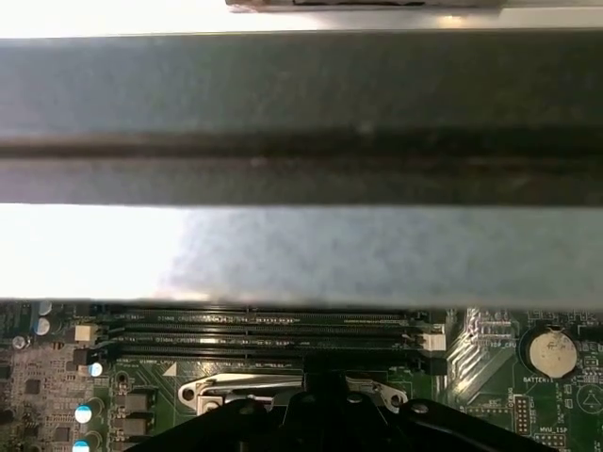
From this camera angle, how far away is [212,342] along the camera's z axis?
17.1 centimetres

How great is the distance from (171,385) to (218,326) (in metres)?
0.035

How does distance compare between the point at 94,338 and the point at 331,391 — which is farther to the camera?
the point at 94,338

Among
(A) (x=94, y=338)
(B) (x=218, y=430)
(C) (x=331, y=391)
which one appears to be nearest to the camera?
(B) (x=218, y=430)

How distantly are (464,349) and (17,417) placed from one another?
208 millimetres

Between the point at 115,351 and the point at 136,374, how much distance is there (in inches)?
0.57

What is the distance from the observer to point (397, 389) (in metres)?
0.165

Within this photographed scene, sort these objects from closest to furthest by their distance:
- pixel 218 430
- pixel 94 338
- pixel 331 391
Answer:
pixel 218 430
pixel 331 391
pixel 94 338

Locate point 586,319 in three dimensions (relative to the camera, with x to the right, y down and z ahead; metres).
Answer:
(0.128, 0.040, 0.164)

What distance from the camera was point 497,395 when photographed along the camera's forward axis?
6.44 inches

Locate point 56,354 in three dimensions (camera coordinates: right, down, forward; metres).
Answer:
(-0.115, 0.059, 0.175)

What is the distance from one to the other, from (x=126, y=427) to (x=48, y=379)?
0.046m

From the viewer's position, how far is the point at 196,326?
17.1 cm

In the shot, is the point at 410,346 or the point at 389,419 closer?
the point at 389,419

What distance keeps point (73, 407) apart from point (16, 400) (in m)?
0.027

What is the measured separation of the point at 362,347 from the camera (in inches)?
6.55

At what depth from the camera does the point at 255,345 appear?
0.170 m

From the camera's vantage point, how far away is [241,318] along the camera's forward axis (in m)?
0.170

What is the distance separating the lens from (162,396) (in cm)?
17.0

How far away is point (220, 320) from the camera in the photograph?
0.171 m

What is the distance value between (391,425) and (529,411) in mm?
102

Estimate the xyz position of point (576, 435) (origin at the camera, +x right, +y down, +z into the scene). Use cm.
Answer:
(12.0, 8.9, 16.1)

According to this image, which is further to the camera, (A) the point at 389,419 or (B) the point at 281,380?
(B) the point at 281,380
